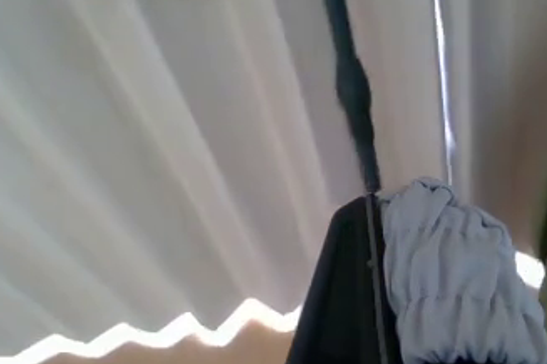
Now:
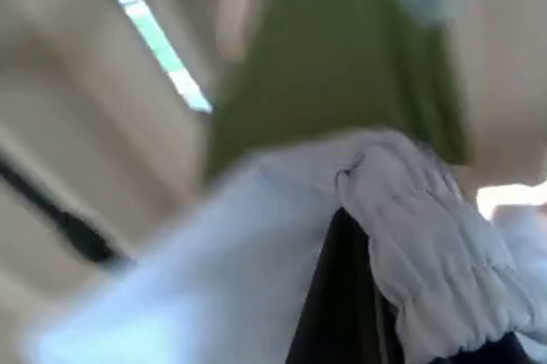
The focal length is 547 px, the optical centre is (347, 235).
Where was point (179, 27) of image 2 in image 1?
out of view
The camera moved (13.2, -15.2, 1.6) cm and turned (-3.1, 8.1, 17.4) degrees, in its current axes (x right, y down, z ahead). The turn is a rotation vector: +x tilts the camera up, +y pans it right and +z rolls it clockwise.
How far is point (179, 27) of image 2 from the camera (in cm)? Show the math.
Same point in image 1: out of view, so can't triangulate
Depth ≈ 61.7 cm
